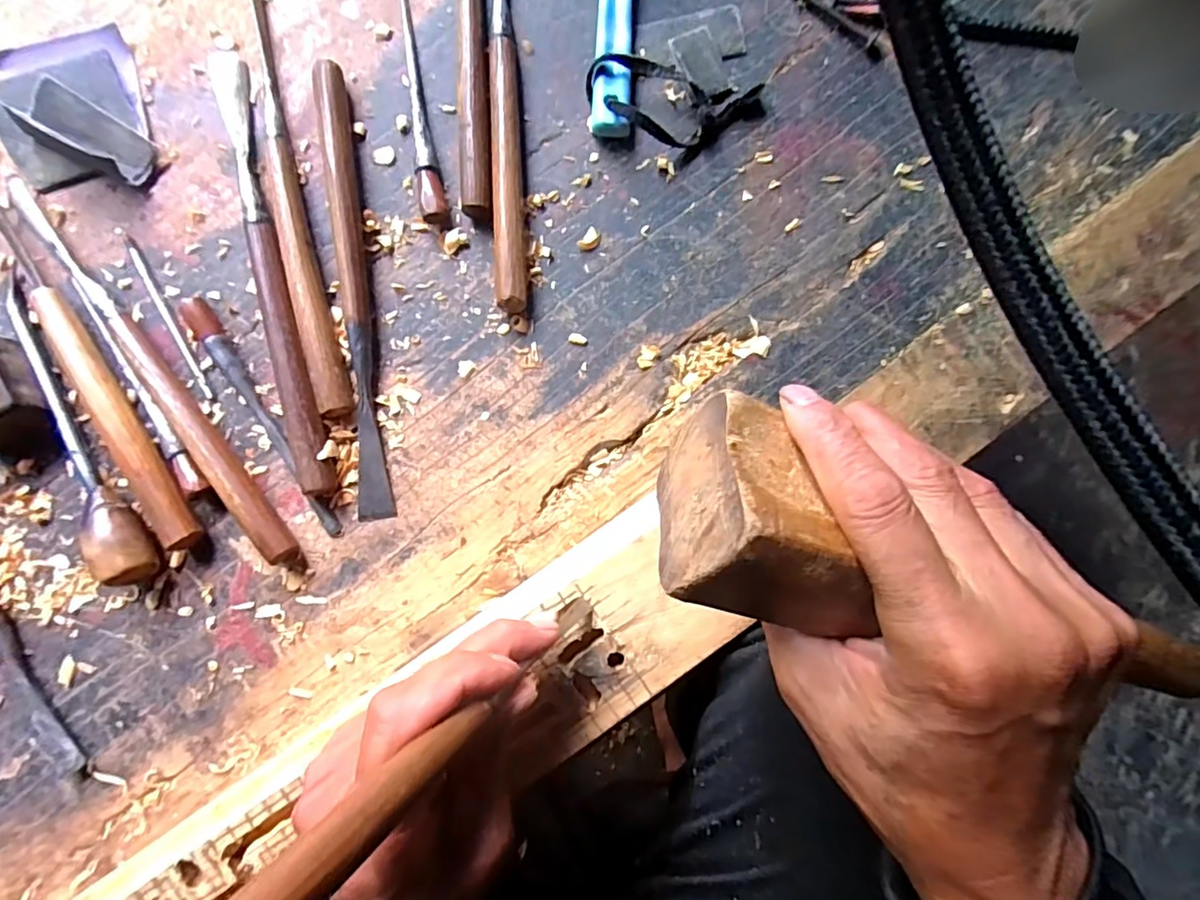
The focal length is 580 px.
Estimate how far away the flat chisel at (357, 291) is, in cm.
32.3
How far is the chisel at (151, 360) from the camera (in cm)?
31.4
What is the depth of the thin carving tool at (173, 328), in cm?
32.7
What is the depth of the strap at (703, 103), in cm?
33.6
